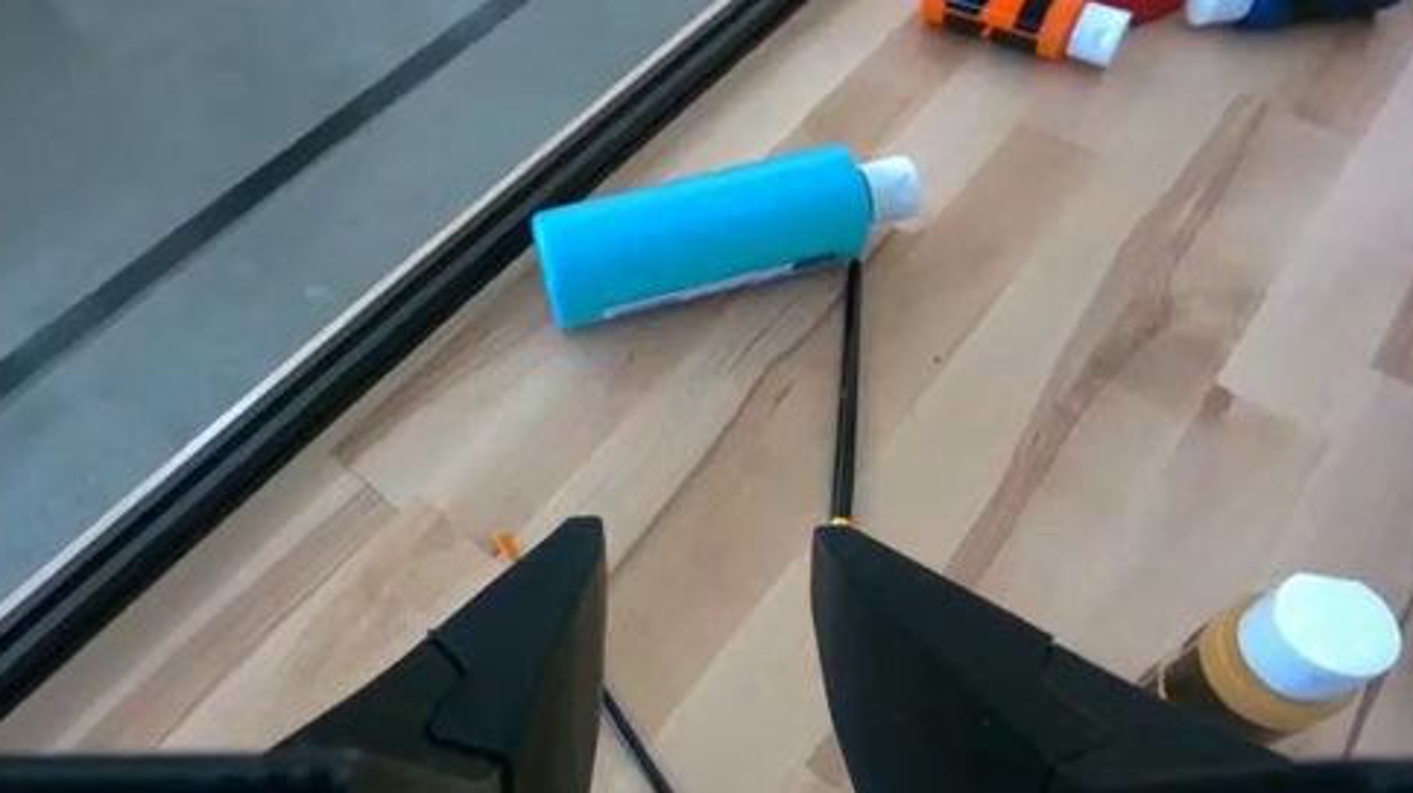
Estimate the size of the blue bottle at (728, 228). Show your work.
Real size ≈ 16.3 cm
Edge pixels: (542, 273), (917, 184)
Size in the image = √((917 − 542)² + (273 − 184)²) = 385 px
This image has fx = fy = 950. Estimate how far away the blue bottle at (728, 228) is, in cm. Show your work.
Depth = focal length × real size ÷ size in the image = 950 × 16.3 ÷ 385 = 40.2 cm
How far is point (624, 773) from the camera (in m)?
0.31
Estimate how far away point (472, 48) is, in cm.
186.5
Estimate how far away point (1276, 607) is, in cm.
22.7
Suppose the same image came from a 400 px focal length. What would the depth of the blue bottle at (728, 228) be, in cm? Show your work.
Depth = focal length × real size ÷ size in the image = 400 × 16.3 ÷ 385 = 16.9 cm
